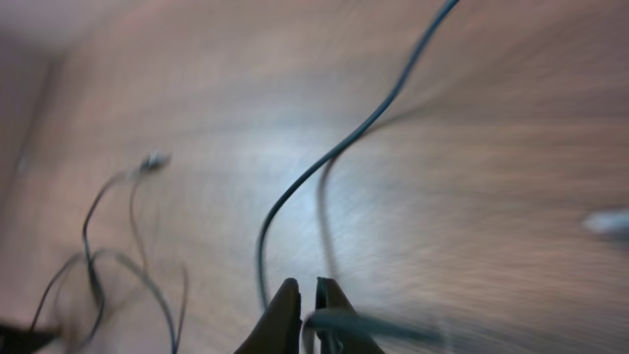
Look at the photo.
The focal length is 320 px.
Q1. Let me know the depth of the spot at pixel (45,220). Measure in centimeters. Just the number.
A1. 49.1

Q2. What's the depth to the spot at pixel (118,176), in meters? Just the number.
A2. 0.376

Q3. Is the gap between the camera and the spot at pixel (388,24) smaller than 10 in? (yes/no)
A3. Yes

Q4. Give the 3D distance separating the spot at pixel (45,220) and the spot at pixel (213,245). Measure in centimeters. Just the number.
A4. 41.4

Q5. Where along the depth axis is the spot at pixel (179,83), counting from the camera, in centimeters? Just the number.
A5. 34.1

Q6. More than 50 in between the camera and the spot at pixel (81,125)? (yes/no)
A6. No

